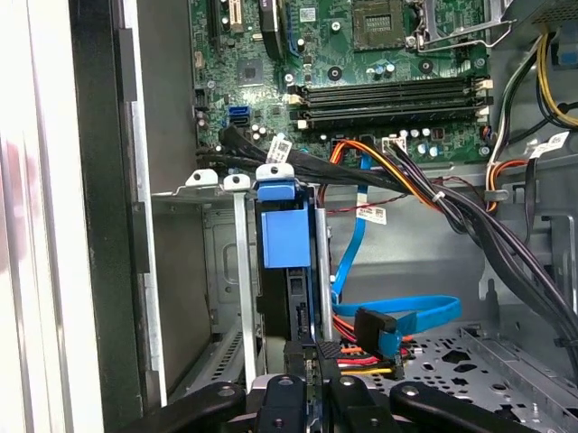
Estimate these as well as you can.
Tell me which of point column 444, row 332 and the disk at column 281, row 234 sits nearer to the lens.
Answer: disk at column 281, row 234
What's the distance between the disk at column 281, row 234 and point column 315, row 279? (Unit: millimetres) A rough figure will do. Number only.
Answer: 30
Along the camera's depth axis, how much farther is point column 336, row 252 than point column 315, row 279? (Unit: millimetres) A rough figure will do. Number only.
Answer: 146
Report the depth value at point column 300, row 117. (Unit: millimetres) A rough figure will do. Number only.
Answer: 287
